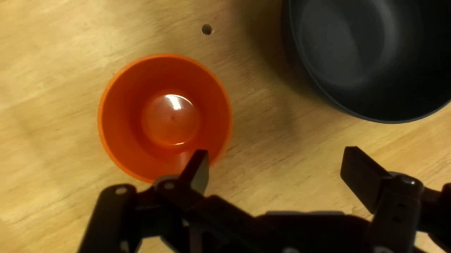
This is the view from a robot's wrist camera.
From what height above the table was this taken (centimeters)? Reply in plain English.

It's 24.1 cm up.

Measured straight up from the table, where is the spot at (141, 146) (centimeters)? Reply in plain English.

Its height is 1.8 cm.

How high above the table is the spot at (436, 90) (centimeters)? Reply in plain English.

It's 5.2 cm up.

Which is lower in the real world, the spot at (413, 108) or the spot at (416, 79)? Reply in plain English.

It's the spot at (416, 79).

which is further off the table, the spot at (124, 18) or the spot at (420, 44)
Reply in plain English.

The spot at (420, 44) is higher.

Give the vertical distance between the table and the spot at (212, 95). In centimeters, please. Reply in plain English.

Its height is 3.5 cm.

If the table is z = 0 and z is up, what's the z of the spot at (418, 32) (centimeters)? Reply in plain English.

It's 2.0 cm up.

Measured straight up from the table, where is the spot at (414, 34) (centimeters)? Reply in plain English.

Its height is 1.8 cm.

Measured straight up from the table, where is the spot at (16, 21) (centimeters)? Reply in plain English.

It's 0.0 cm up.

